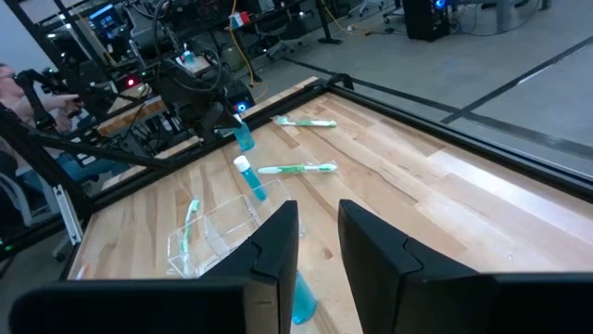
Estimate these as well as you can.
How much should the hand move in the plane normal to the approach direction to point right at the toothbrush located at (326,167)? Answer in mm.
Right by 45 mm and down by 143 mm
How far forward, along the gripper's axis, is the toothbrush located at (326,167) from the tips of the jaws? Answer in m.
Roughly 0.418 m
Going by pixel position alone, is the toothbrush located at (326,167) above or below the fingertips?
Above
